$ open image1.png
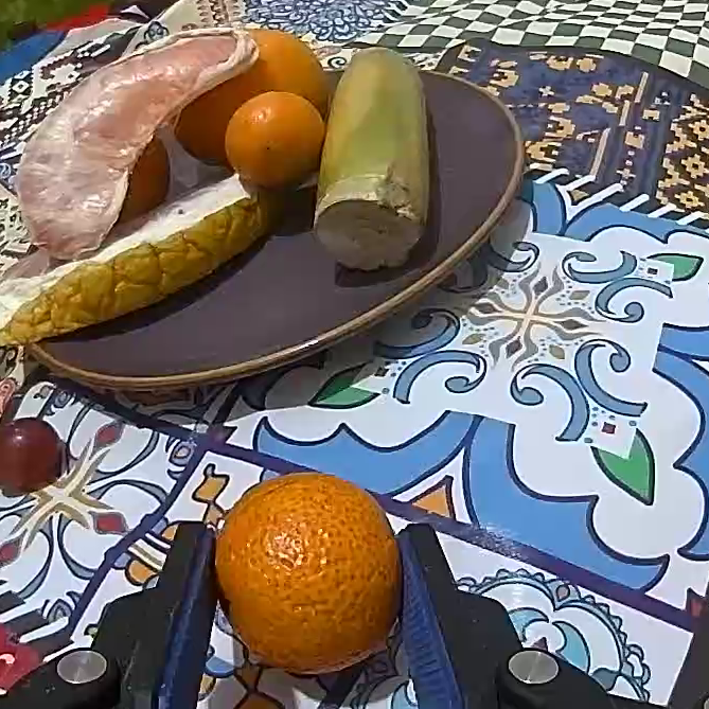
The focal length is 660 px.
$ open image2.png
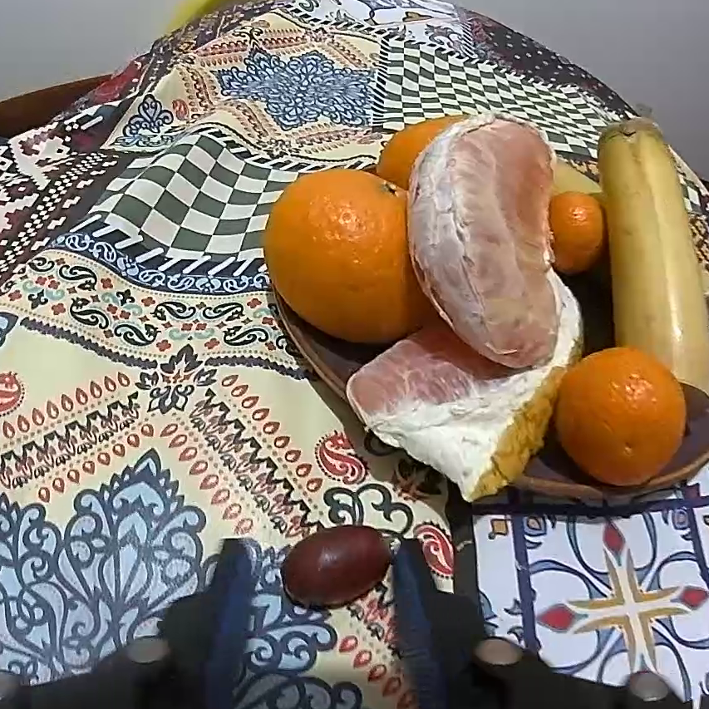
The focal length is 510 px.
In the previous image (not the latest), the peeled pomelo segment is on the left.
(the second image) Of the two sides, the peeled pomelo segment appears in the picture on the right.
